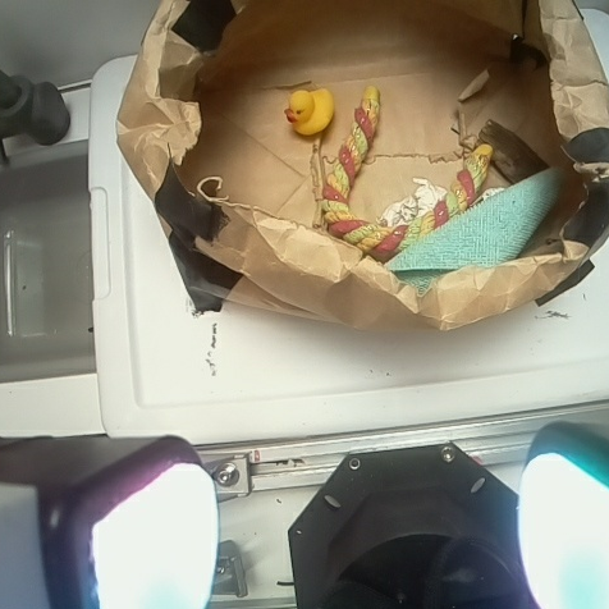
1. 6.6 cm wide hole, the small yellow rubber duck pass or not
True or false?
true
